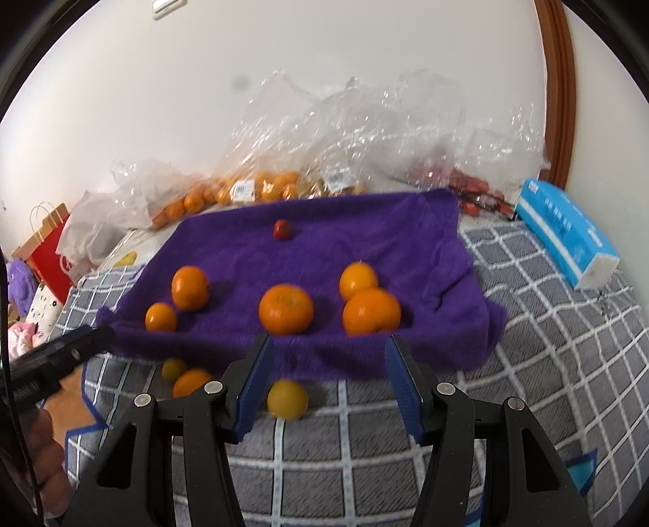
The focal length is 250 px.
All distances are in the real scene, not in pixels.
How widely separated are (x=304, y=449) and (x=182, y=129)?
1.875 feet

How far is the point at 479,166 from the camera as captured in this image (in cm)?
32.6

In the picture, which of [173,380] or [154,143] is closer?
[173,380]

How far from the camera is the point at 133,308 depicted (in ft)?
0.65

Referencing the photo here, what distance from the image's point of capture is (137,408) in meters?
0.05

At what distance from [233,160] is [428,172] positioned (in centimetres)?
32.0

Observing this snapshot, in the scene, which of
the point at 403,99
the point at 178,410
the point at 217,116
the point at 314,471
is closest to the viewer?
the point at 178,410

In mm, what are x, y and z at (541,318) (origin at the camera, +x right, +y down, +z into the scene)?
(193, 38, 164)

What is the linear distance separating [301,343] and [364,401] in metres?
0.06

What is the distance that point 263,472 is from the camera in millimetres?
116

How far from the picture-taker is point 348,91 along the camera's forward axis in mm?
346

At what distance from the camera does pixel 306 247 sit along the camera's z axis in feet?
0.91

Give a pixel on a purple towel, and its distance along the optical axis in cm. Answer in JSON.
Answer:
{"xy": [365, 239], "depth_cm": 27.3}

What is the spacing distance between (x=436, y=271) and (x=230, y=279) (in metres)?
0.20

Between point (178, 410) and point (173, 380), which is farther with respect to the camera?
point (173, 380)

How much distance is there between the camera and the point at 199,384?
14.3 cm

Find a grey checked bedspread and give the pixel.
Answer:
[547,344]

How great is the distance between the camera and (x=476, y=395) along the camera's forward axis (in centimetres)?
13.6

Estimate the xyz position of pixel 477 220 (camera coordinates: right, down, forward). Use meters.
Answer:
(0.207, -0.078, 0.299)

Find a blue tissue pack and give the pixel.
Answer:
(568, 239)
